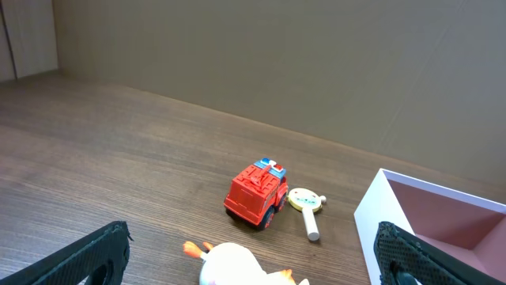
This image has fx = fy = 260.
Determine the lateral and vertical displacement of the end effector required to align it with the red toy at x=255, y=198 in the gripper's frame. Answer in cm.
Right: 0.3 centimetres, down: 11.6 centimetres.

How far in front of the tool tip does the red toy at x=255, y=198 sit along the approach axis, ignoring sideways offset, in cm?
Approximately 16.8 centimetres.

